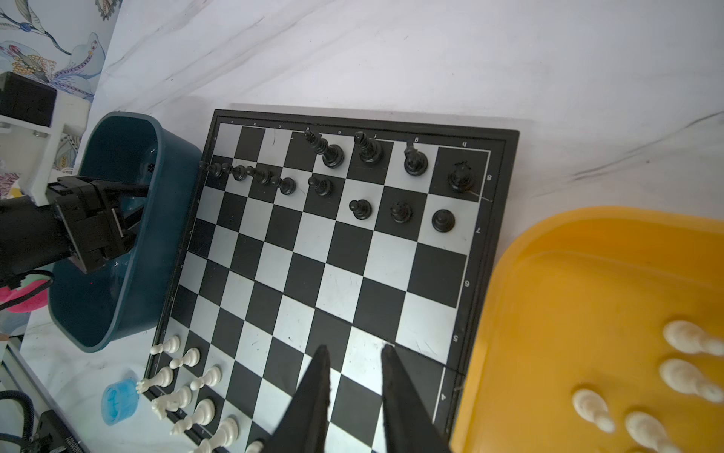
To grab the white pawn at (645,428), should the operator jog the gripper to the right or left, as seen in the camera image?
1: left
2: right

2

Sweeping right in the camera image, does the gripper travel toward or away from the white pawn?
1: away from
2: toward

2

